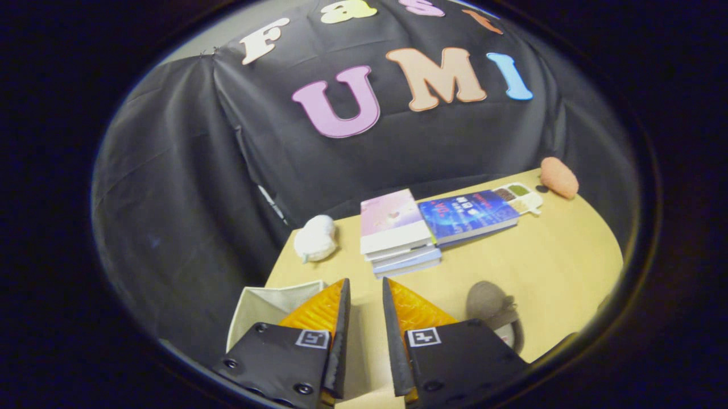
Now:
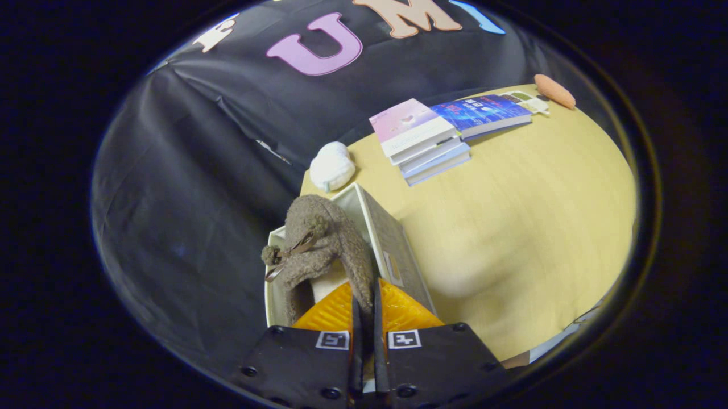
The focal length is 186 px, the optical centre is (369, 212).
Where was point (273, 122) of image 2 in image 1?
[279, 173]
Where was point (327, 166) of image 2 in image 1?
[310, 240]
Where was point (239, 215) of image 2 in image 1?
[221, 252]
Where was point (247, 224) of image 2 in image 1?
[226, 262]
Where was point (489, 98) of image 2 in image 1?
[482, 196]
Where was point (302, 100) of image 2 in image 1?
[311, 161]
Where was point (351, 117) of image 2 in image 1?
[349, 188]
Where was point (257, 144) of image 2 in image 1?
[257, 189]
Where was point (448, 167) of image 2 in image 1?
[416, 268]
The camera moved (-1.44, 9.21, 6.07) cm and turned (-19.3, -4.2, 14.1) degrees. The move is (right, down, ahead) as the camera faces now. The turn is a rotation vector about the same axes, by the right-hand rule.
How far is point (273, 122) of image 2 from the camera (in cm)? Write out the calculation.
Match in image 1: (279, 173)
Lens distortion: too large to triangulate
Depth by eye ≈ 64.7 cm
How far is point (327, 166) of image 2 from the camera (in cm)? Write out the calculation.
Match in image 1: (310, 240)
Lens distortion: too large to triangulate
Depth by eye ≈ 48.4 cm
